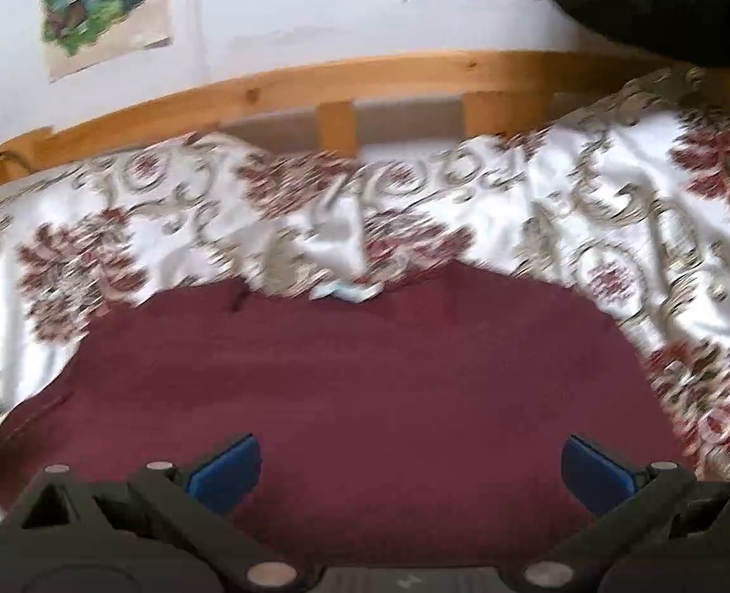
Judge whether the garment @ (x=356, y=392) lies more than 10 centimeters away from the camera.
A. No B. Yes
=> B.
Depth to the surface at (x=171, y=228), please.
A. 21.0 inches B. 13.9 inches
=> A.
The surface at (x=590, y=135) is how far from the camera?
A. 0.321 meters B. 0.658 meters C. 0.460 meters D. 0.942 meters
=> C.
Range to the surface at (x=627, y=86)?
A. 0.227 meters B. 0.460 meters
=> B.
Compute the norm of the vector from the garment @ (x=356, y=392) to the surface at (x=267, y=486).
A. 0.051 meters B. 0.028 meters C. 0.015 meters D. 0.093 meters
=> D.
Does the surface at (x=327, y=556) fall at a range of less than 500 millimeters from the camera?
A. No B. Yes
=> B.
